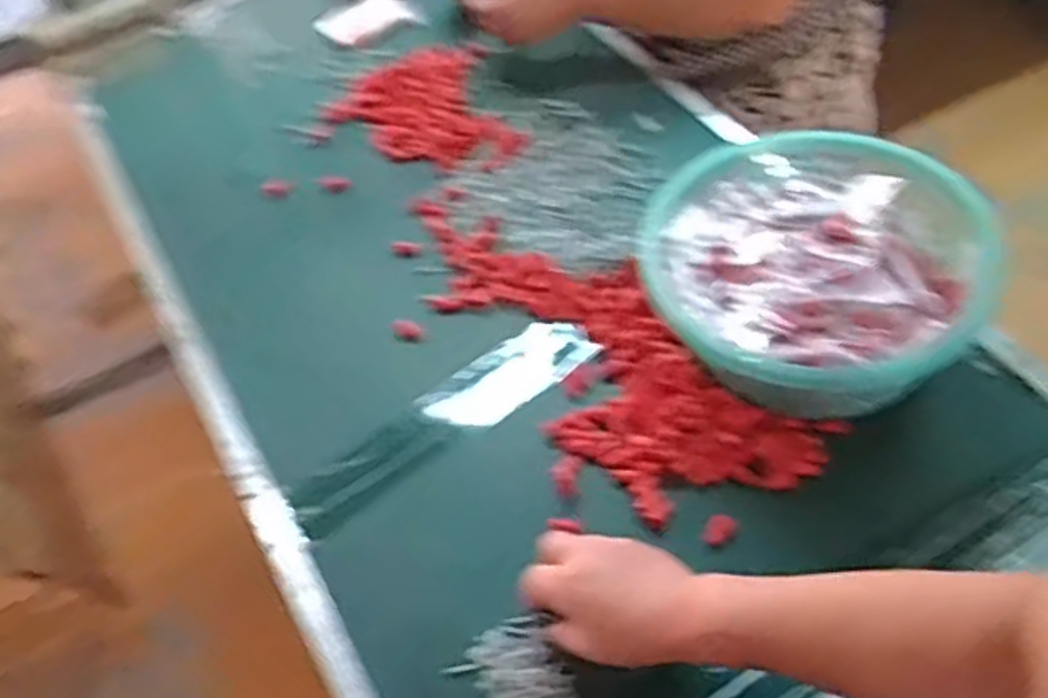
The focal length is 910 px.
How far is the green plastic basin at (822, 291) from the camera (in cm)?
77.2
